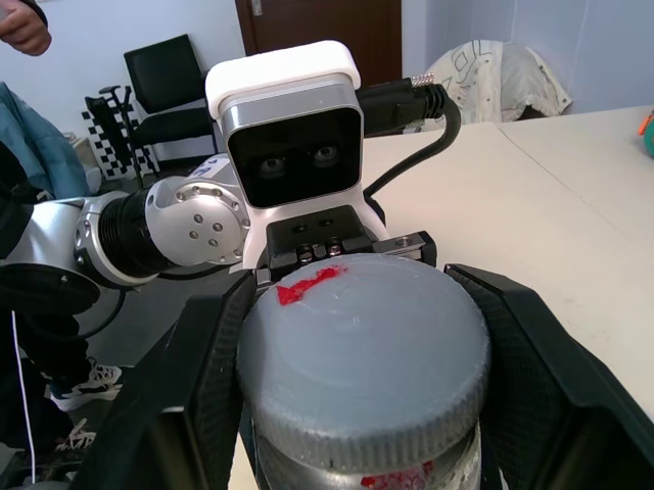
[INFO] line length the lid near (359, 351) to point (534, 96) (centimetres): 110.6
[INFO] more distant: the lid near (359, 351) or point (534, 96): point (534, 96)
[INFO] camera-to-point (523, 316) distance (centimetres): 6.8
[INFO] point (279, 312) observed depth (centimetres): 8.0
[INFO] more remote of point (302, 274) and point (309, 472): point (302, 274)
